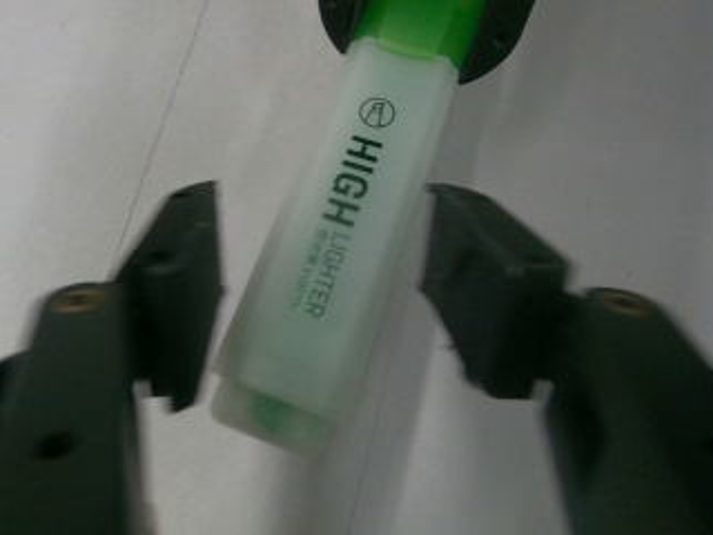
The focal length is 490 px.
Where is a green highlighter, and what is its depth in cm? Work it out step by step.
Location: (297, 348)
Endpoints: (292, 188), (406, 233)
Size in pixels = √((406 − 292)² + (233 − 188)²) = 123 px
Physical size ≈ 2.4 cm
Depth = focal length × physical size / size in pixels = 490 × 2.4 / 123 = 9.6 cm
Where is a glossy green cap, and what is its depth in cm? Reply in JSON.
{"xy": [424, 27], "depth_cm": 10.0}
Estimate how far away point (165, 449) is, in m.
0.14
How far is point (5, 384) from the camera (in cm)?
7.1
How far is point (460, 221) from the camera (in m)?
0.09
